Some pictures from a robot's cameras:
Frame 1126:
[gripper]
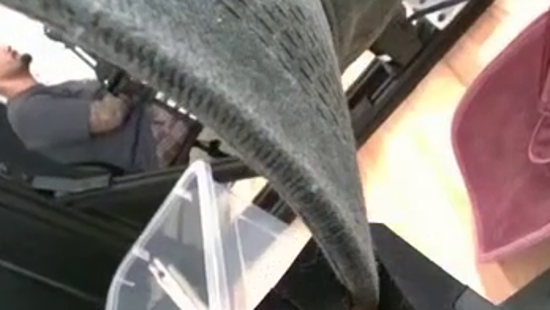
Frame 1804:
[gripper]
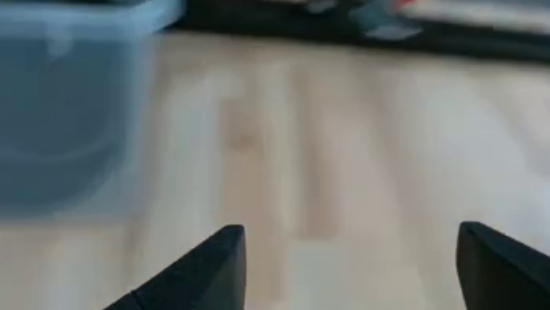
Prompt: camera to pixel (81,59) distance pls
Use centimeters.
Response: 25.8 cm

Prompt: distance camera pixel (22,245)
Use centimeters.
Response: 31.2 cm

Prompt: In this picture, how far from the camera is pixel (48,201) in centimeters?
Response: 32.4 cm

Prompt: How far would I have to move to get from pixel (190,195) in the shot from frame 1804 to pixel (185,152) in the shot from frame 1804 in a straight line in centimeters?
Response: 4.8 cm

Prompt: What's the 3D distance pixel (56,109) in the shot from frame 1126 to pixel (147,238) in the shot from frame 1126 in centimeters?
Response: 164.1 cm

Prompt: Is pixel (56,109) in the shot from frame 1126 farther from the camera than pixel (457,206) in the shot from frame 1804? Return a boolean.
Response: true

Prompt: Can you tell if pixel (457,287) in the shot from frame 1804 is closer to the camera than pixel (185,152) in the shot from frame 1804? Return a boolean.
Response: true

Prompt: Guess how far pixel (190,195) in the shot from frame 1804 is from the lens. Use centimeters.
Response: 36.2 cm

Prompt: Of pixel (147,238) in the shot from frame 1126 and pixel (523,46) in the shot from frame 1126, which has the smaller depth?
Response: pixel (523,46) in the shot from frame 1126

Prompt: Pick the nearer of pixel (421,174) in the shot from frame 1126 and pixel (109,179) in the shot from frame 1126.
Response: pixel (421,174) in the shot from frame 1126

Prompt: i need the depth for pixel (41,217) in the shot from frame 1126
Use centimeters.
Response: 55.9 cm

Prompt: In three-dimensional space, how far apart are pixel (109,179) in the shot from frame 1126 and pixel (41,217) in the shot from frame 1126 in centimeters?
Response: 8.2 cm

